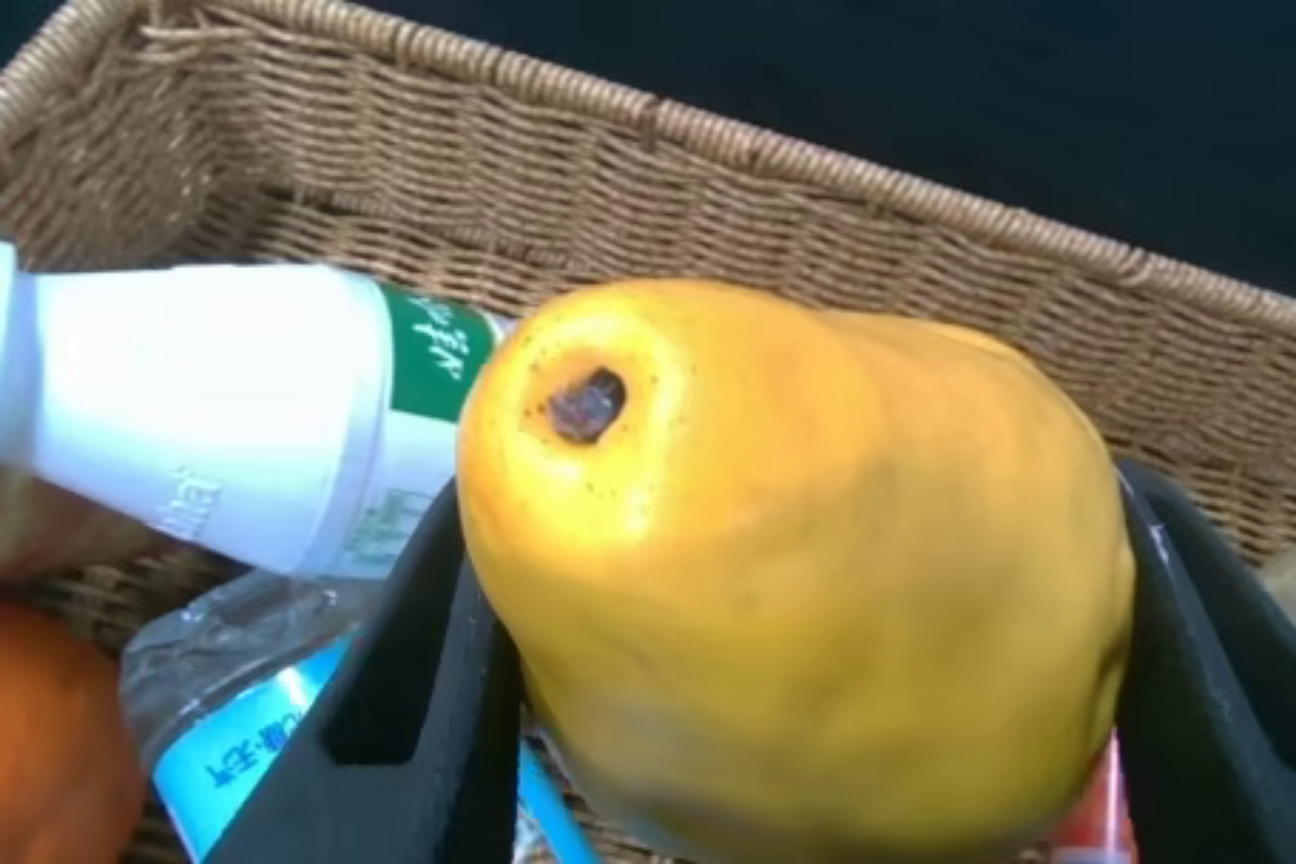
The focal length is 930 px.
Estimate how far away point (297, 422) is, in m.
0.131
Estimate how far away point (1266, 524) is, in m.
0.292
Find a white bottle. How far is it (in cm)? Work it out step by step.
Position in the image: (228, 396)
Edge pixels: (131, 516), (198, 266)
Size in the image = √((198 - 131)² + (516 - 266)²) = 259 px
True size ≈ 3.7 cm
Depth = focal length · true size / size in the image = 930 · 3.7 / 259 = 13.3 cm
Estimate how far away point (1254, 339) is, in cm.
25.2
